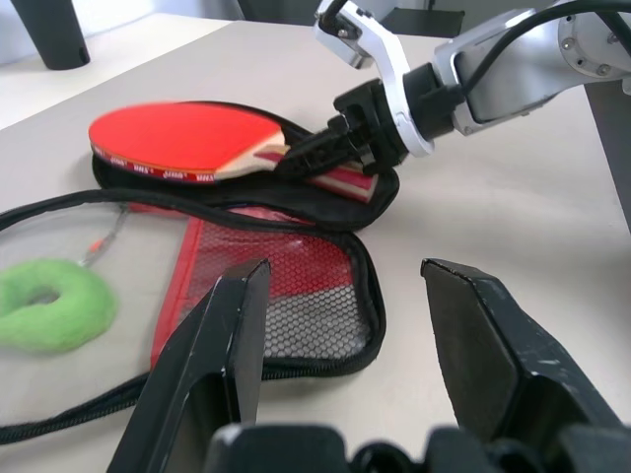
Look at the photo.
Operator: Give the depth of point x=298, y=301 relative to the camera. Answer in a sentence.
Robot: I'd estimate 23.0 cm.
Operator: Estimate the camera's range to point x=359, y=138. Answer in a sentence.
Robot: It's 26.5 cm away.
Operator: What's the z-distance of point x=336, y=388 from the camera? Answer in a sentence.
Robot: Its depth is about 19.1 cm.
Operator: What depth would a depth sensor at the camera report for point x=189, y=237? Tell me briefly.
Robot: About 27.1 cm from the camera.
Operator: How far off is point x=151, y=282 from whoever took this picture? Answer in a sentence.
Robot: I'd say 24.9 cm.
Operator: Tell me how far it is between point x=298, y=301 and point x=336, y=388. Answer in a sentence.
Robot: It comes to 5.8 cm.
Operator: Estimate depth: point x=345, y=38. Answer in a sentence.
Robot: Point x=345, y=38 sits about 24.7 cm away.
